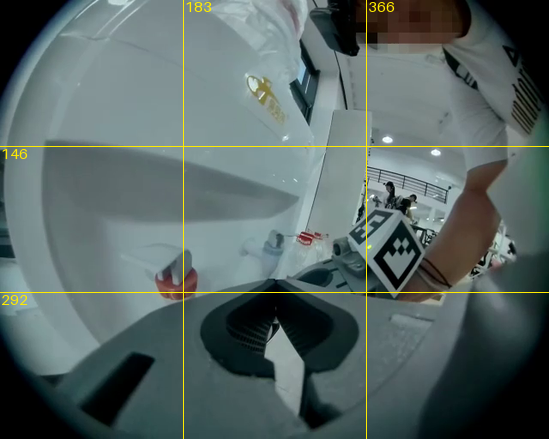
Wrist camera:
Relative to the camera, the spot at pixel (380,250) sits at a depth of 95mm.
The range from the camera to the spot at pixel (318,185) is 1253mm.
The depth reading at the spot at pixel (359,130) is 1012mm.
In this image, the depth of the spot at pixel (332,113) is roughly 1137mm.
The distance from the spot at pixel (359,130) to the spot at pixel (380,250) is 1493mm.
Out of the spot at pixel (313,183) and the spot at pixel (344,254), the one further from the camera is the spot at pixel (313,183).
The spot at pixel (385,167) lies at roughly 5409mm from the camera.
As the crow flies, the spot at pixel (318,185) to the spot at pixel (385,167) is 7203mm.
